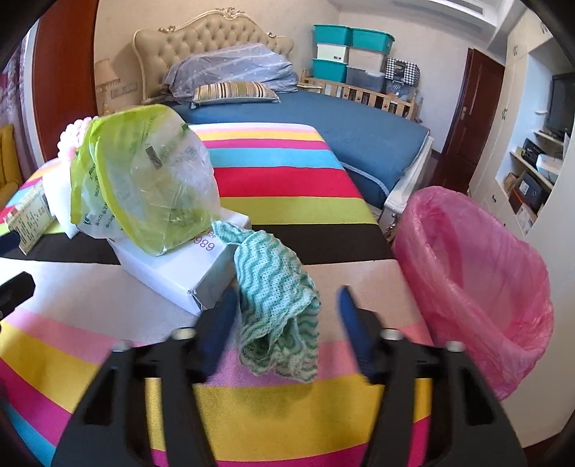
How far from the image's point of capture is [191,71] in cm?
120.0

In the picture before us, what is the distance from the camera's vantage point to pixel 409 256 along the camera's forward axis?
0.160m

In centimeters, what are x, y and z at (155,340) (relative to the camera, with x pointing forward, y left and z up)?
(11.0, 8.4, -6.4)

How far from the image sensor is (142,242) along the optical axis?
0.101m

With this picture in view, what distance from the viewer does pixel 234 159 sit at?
0.277 metres

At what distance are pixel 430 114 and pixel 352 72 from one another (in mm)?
1492

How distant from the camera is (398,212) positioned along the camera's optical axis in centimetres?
64.6

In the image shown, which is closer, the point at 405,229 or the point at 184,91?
the point at 405,229

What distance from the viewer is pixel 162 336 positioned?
0.369 feet

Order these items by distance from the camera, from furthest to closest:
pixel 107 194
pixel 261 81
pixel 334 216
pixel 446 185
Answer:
pixel 446 185
pixel 261 81
pixel 334 216
pixel 107 194

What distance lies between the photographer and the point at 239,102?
1.192 meters

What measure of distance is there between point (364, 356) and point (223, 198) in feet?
0.616

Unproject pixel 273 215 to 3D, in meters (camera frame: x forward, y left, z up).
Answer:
(0.201, 0.014, 0.020)

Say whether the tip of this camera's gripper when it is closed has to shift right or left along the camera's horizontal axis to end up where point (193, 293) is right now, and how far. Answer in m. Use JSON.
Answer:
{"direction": "left", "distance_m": 0.051}

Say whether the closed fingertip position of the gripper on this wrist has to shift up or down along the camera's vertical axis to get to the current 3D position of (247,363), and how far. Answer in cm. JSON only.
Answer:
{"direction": "down", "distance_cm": 2.6}

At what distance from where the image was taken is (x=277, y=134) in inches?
14.34

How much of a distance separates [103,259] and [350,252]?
0.215 meters

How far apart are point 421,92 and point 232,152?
153.78 inches

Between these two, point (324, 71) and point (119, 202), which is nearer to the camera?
point (119, 202)

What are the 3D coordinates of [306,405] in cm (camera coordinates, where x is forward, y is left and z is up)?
(9.5, -0.9, -9.1)

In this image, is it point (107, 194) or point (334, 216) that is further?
point (334, 216)

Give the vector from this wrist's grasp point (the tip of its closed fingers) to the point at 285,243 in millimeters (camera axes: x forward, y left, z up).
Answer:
(47, 5, 32)

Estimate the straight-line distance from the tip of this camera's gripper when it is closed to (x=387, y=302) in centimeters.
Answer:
7.3

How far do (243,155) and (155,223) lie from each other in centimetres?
21.3

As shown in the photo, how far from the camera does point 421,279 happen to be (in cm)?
14.3

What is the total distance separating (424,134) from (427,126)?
7.282 ft

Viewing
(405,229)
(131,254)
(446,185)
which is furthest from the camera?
(446,185)
